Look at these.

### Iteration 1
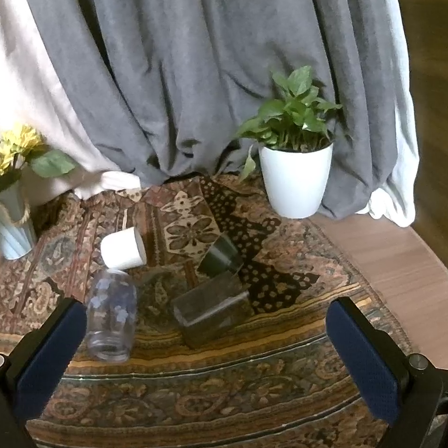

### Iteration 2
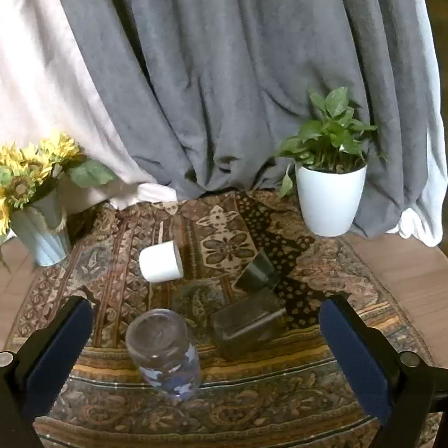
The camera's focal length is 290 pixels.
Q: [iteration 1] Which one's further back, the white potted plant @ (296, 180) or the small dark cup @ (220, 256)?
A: Of the white potted plant @ (296, 180) and the small dark cup @ (220, 256), the one sitting further away is the white potted plant.
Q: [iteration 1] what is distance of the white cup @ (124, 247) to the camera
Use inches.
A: The white cup @ (124, 247) sits 18.1 inches from the camera.
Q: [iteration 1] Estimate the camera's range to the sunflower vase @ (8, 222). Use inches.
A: Looking through the camera, the sunflower vase @ (8, 222) is about 19.5 inches away.
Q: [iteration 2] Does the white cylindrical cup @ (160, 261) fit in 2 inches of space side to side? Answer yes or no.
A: no
